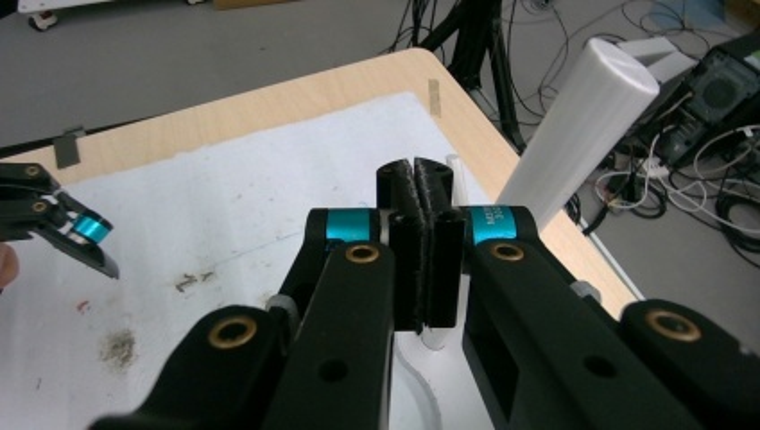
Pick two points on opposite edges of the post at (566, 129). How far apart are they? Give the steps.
Real size ≈ 1.9 cm
Opposite edges: (545, 115), (605, 156)
Size in pixels = √((605 - 545)² + (156 - 115)²) = 73 px
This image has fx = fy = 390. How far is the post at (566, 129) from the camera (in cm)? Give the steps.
Depth = focal length × real size / size in pixels = 390 × 1.9 / 73 = 10.2 cm
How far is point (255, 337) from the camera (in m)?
0.055
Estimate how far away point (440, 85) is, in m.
0.482
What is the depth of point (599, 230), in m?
1.118
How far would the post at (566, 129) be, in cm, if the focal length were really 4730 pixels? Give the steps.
Depth = focal length × real size / size in pixels = 4730 × 1.9 / 73 = 123.1 cm
